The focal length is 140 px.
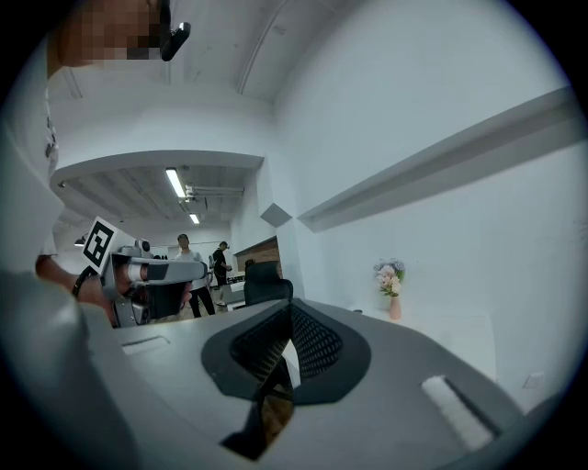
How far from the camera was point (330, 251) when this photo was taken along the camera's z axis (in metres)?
1.104

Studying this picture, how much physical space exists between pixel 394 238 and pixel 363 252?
0.229 m

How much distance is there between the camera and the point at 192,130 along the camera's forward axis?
96.7 centimetres

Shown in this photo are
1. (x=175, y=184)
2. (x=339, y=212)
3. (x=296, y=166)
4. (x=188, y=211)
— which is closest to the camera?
(x=339, y=212)

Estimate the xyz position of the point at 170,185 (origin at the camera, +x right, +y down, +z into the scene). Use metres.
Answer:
(-3.588, -1.381, 3.109)

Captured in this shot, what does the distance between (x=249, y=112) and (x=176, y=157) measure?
0.981 metres

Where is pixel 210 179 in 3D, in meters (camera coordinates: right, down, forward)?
(-2.197, -1.427, 3.203)

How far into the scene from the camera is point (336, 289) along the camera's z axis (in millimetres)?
1060

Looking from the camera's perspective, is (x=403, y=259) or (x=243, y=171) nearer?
(x=403, y=259)

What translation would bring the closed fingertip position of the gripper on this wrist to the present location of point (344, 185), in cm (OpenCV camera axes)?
(29.1, -32.3, 63.1)

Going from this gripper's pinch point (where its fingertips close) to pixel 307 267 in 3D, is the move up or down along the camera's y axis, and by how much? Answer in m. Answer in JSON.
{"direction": "down", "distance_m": 0.241}

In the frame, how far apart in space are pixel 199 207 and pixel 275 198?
13.260 feet

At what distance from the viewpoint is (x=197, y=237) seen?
17.740 feet

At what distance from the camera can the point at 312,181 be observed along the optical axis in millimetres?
972

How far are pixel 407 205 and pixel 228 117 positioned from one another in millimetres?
1815

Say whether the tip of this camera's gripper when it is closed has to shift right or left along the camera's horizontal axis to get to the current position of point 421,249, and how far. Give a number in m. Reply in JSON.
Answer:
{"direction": "right", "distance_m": 0.628}

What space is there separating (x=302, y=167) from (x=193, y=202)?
3.874m

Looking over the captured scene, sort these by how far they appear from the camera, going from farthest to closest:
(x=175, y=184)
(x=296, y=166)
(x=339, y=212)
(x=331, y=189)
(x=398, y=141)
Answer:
(x=175, y=184) → (x=296, y=166) → (x=339, y=212) → (x=331, y=189) → (x=398, y=141)

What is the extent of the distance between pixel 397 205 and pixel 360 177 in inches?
9.79

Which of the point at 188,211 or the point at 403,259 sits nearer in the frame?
the point at 403,259

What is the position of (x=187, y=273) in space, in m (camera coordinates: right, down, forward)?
(-0.142, 0.053, 0.155)

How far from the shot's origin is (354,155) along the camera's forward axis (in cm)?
65.1

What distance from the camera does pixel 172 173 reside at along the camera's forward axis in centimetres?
208.8

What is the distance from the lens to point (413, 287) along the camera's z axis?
55.7 centimetres

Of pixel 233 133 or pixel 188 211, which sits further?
pixel 188 211

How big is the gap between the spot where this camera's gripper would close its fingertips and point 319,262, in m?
1.158

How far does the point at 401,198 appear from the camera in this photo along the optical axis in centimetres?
60.0
